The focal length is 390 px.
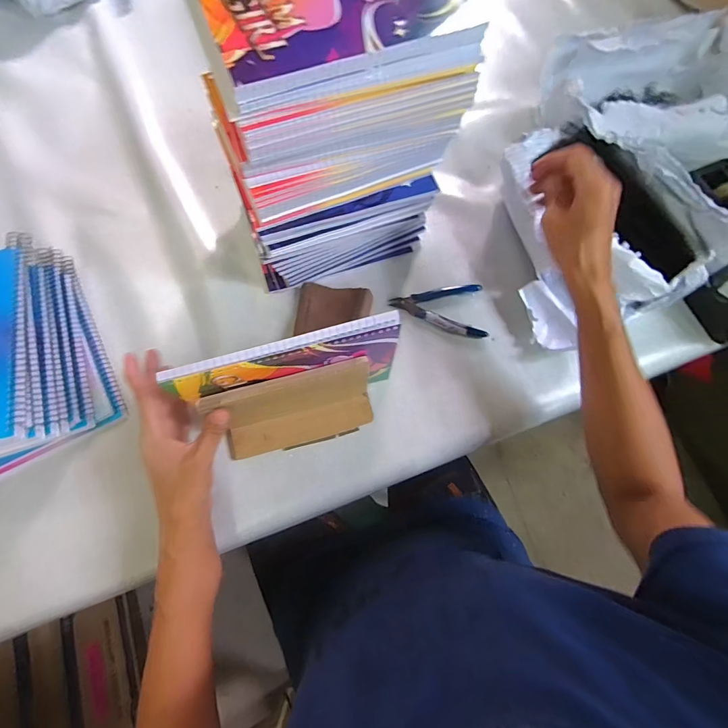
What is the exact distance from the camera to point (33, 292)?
16.45 inches

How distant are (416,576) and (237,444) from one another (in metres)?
0.227

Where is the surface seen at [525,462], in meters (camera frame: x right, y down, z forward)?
(0.520, 0.320, 1.246)

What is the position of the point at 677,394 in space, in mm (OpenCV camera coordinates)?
(1059, 101, 1302)

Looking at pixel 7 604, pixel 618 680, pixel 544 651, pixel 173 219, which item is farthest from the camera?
pixel 173 219

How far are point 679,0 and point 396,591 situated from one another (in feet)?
3.229

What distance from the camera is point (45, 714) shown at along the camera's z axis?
0.680 m

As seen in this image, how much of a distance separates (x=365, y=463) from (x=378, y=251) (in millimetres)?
268

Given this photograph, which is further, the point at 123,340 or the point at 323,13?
the point at 123,340

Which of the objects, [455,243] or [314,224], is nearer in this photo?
[314,224]

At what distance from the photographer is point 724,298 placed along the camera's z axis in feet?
1.520

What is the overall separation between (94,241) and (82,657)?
872 millimetres

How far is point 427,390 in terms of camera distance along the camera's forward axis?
457 millimetres

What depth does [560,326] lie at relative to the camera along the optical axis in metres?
0.461

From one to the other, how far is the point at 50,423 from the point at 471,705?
430 mm

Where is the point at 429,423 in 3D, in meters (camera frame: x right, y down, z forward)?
(0.076, 0.069, 0.449)

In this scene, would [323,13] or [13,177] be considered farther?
[13,177]

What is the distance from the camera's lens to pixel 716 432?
4.129 feet

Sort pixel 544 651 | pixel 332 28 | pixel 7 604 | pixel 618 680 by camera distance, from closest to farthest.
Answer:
1. pixel 618 680
2. pixel 544 651
3. pixel 332 28
4. pixel 7 604

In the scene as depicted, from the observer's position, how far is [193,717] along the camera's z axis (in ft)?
1.063

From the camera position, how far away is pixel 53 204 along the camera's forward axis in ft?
1.673

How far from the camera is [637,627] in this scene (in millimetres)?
224

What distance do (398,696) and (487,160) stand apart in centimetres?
61.5
